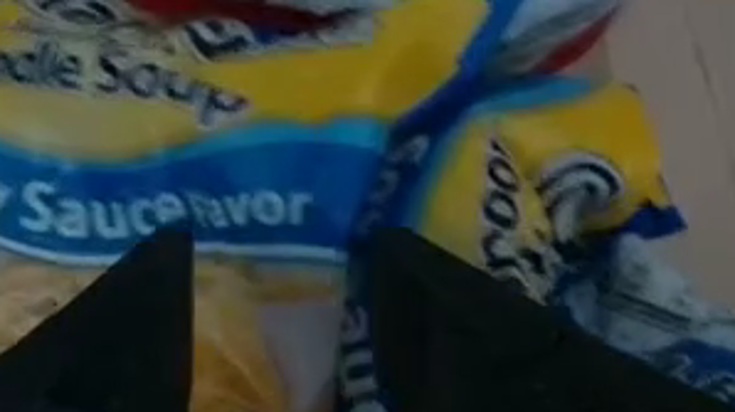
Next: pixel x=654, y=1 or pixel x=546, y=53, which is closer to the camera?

pixel x=546, y=53

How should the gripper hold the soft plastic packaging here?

Gently, without crushing what's inside

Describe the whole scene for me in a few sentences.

Crinkled plastic packaging in yellow, blue and some red fills most of the view, with printed text including "Soup" and "Sauce". Two black, pointed gripper fingers reach in from the bottom edge. The image is dim and blurry, with a plain pale brownish surface showing at the right.

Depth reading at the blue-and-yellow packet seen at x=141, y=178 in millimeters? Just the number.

125

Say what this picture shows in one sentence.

A close, blurry view of shiny yellow and blue noodle soup packaging, with dark gripper fingers at the bottom.

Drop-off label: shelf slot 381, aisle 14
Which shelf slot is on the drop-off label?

Slot 381

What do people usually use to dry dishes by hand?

A dish towel

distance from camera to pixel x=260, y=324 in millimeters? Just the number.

119

